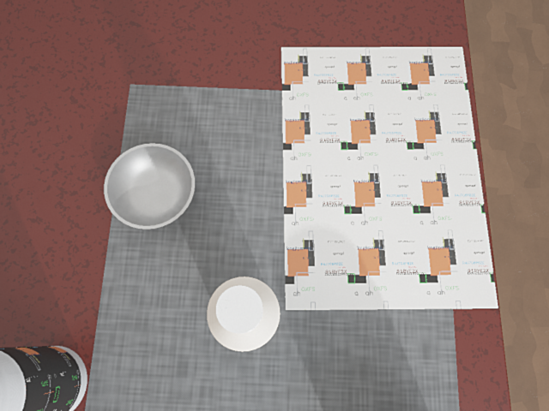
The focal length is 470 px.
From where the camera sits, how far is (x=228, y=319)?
0.299 m

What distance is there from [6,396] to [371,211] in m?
0.352

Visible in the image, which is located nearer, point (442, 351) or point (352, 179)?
point (442, 351)

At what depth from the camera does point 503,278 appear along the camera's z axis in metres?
1.262

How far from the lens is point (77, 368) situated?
427mm

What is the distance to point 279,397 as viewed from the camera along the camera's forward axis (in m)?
0.440

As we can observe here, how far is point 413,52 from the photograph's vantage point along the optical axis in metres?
0.542

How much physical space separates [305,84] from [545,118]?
1.164 meters

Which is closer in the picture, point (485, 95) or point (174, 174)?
point (174, 174)

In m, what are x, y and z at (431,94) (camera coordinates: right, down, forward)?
(0.177, -0.125, 0.528)

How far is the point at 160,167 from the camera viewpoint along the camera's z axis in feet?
1.620

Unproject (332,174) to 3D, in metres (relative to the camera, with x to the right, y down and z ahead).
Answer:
(0.062, -0.033, 0.501)

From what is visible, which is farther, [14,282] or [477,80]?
[477,80]

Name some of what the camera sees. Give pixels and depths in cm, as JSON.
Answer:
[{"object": "bowl", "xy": [149, 186], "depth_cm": 49.0}, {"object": "bottle", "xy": [243, 313], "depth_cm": 30.0}]

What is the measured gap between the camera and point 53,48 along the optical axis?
539 millimetres

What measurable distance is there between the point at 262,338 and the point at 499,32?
1.489 m

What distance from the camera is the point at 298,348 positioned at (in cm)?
45.2

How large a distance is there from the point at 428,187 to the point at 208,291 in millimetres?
254
